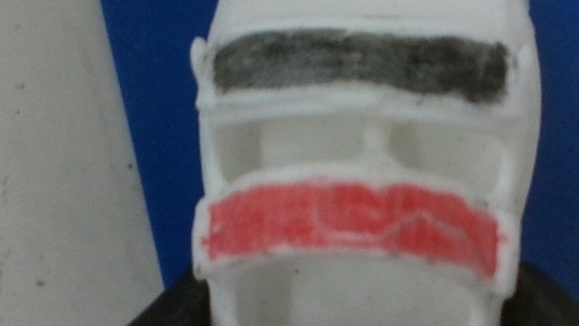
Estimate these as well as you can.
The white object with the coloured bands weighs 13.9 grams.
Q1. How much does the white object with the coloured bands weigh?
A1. It weighs 13.9 grams.

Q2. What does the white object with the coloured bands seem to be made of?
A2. Molded plastic

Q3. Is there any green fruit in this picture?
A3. No, there is no green fruit in view.

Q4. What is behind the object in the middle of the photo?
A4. There is a plain dark blue surface behind it.

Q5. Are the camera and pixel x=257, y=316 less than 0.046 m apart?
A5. No

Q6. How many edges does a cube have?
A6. Twelve edges

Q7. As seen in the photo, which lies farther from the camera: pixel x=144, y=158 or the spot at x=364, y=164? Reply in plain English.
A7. Out of pixel x=144, y=158 and the spot at x=364, y=164, the one further from the camera is pixel x=144, y=158.

